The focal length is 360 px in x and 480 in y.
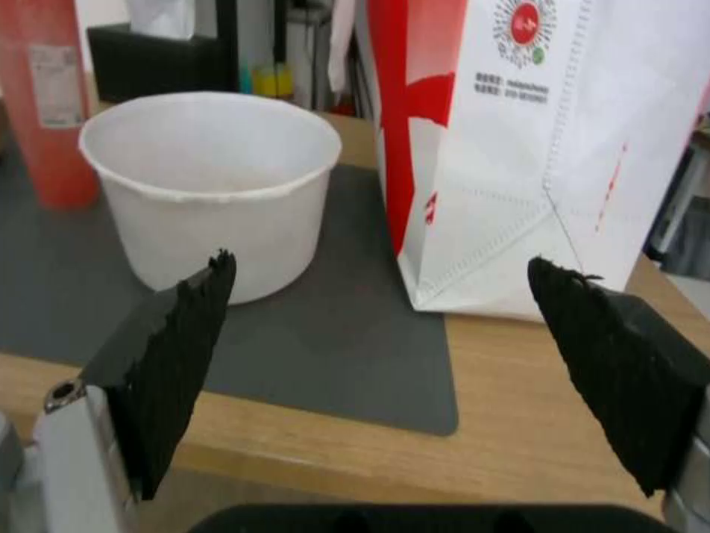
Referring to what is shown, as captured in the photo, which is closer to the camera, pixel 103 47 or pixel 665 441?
pixel 665 441

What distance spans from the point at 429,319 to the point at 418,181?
0.329 feet

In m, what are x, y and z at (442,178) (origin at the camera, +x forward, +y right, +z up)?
(0.296, 0.072, 0.054)

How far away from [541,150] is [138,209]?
0.310 meters

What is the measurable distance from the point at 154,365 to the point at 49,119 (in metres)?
0.406

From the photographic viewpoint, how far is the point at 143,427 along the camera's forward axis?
7.7cm

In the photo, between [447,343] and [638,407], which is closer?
[638,407]

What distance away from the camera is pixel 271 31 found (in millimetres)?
1374

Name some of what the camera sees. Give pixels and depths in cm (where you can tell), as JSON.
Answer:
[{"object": "red-and-white takeout bag", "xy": [534, 147], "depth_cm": 28.3}, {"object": "large white bowl", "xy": [209, 189]}]

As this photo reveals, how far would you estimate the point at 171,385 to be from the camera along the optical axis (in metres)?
0.088

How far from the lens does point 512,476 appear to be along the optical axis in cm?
24.1

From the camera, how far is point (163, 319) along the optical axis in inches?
3.47

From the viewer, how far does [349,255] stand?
1.346 ft

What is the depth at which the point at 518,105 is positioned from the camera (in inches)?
10.80

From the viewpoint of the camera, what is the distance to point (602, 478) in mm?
247

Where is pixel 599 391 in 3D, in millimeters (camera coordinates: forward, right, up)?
(95, 65, -25)

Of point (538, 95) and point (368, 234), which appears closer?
point (538, 95)

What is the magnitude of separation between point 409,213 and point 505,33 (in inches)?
5.01
